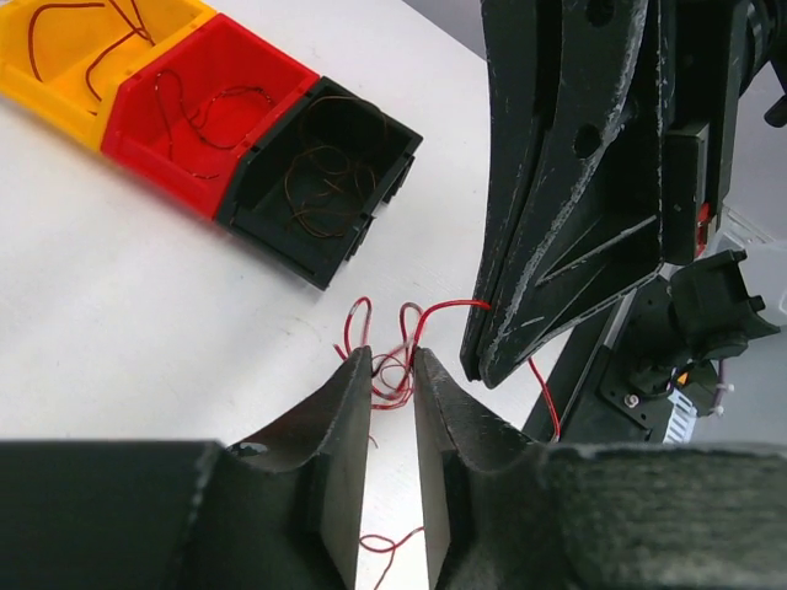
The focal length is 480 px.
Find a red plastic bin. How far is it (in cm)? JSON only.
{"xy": [189, 116], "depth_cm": 49.2}
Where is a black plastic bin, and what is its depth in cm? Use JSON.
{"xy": [308, 189], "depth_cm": 50.6}
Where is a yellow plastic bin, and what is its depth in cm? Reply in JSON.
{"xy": [69, 52], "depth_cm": 47.2}
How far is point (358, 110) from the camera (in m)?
0.482
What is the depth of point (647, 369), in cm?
51.8
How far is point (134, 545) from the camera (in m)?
0.029
